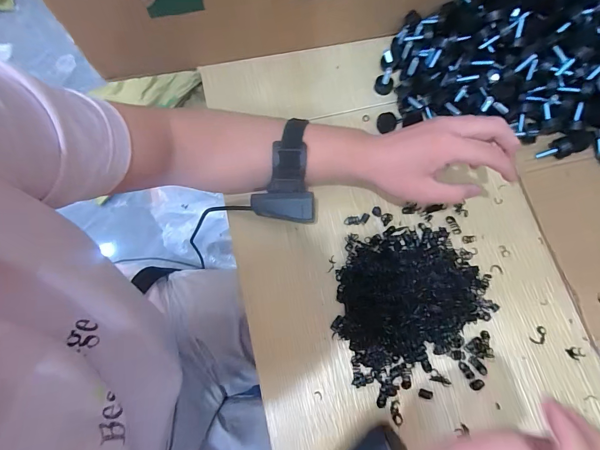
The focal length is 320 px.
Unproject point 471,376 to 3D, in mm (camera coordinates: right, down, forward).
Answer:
(176, 156, 329)

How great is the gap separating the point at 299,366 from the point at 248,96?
0.35 meters

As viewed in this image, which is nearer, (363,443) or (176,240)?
(363,443)

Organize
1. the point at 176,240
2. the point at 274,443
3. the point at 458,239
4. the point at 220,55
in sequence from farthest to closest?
1. the point at 176,240
2. the point at 220,55
3. the point at 458,239
4. the point at 274,443

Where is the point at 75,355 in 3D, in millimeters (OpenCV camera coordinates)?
(-172, 100, 244)

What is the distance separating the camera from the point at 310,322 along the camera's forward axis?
1.117 ft

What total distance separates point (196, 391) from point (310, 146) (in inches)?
14.52

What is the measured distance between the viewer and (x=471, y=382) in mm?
327

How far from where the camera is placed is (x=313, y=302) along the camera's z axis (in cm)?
34.7

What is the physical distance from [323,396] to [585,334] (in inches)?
11.37

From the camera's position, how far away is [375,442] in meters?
0.27

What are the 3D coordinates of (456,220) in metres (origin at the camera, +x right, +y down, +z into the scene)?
(0.183, -0.005, 0.374)

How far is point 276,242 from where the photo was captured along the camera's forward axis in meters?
0.37

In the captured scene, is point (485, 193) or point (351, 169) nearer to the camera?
point (351, 169)

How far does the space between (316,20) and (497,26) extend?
217 mm

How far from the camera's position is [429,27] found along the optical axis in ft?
1.35

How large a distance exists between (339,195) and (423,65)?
203 millimetres

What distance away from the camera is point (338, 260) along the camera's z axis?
361 millimetres

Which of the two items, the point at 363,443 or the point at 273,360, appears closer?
the point at 363,443

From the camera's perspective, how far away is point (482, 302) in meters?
0.35

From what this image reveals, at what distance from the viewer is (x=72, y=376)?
0.24m

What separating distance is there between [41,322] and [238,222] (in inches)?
7.76

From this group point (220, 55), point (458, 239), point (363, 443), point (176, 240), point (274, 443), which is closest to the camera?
point (363, 443)
